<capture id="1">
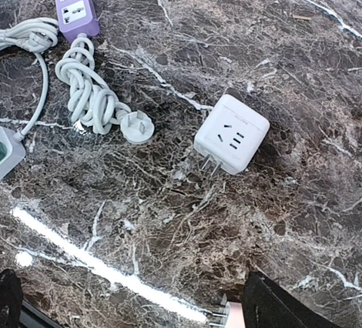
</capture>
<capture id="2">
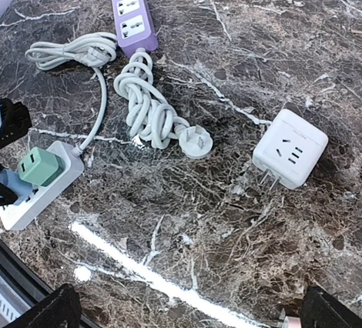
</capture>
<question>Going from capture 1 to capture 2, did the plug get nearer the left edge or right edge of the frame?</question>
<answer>right edge</answer>
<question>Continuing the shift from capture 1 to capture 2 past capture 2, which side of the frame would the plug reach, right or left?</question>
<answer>right</answer>
